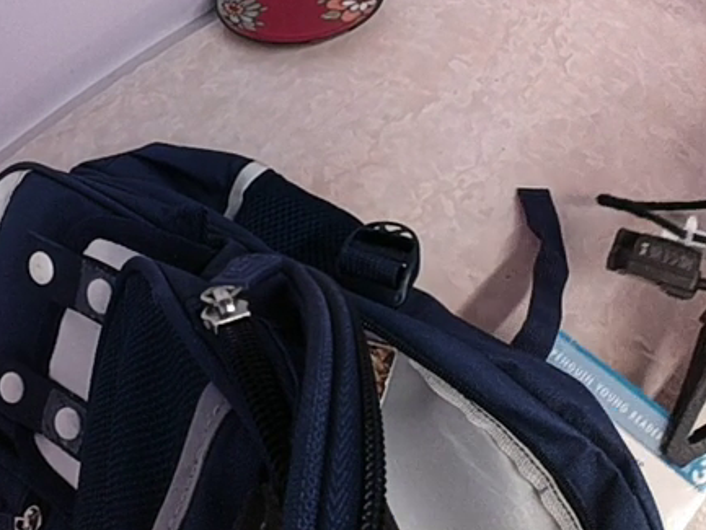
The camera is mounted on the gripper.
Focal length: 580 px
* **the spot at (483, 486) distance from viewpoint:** 0.237 metres
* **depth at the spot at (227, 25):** 0.476 metres
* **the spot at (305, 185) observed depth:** 0.415 metres
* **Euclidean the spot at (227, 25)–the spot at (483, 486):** 0.427 metres
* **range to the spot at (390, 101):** 0.450 metres
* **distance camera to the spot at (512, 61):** 0.469 metres
